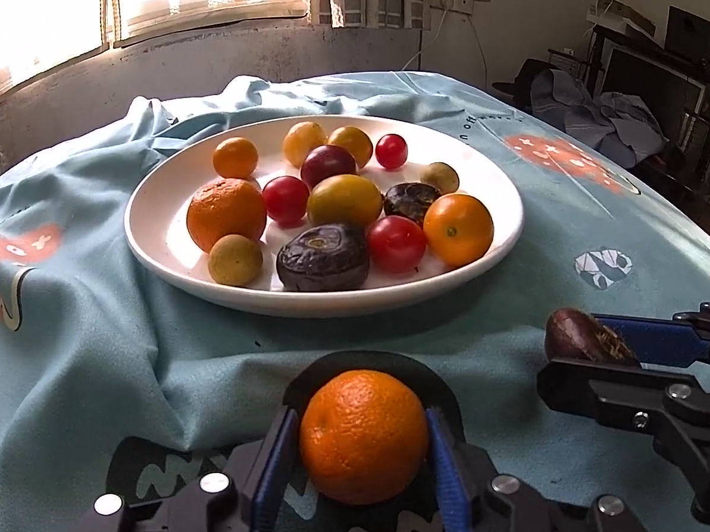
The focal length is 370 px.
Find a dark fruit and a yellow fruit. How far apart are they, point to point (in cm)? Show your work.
Dark fruit: at (328, 256), depth ≈ 15.9 cm
Yellow fruit: at (344, 197), depth ≈ 18.5 cm
Offset across the image ≈ 3.7 cm
Depth offset = 18.5 − 15.9 = 2.6 cm
Total distance = √(offset across the image² + depth offset²) = √(3.7² + 2.6²) = 4.5 cm
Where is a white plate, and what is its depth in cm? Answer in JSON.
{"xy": [156, 232], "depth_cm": 19.4}
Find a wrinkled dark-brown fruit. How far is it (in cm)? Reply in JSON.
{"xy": [572, 334], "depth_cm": 10.6}
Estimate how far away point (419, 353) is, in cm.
14.6
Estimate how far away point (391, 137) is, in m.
0.27
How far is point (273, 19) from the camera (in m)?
0.73
